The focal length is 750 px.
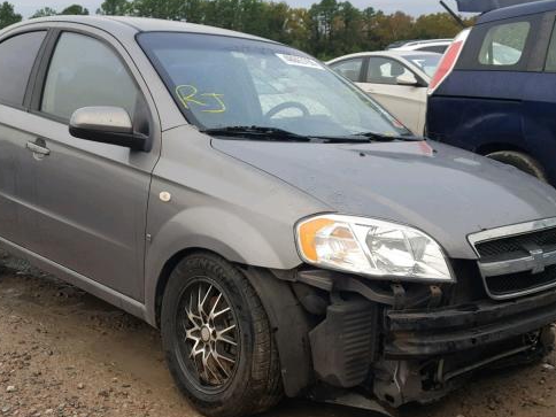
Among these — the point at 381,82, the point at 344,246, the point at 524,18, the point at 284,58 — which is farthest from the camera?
the point at 381,82

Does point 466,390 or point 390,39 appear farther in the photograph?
point 390,39

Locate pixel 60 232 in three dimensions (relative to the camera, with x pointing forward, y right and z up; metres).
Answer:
(3.89, -1.14, -0.13)

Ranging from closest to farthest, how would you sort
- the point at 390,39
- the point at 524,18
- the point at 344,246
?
1. the point at 344,246
2. the point at 524,18
3. the point at 390,39

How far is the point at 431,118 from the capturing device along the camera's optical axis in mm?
6458

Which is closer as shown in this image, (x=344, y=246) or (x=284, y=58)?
(x=344, y=246)

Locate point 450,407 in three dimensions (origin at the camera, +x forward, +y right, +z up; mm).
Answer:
(3373, 775, -891)

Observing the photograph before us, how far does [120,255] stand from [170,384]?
0.66 m

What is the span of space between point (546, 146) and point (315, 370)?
3.56 metres

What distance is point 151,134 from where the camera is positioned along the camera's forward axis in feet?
11.3

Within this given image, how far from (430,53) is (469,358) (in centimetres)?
775

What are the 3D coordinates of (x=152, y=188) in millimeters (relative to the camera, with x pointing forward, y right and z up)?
(3345, -566, 88)

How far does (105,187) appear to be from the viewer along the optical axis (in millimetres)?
3587

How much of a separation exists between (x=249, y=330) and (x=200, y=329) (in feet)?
1.16

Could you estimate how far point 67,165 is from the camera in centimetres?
381

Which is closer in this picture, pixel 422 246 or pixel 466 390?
pixel 422 246

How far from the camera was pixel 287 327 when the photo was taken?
2834 millimetres

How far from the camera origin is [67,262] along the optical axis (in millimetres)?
3903

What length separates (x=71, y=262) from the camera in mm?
3863

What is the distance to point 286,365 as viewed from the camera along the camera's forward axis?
2.87 metres

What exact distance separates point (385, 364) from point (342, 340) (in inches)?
7.6

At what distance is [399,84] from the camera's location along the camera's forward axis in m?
8.95

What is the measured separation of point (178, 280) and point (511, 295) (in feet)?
4.52
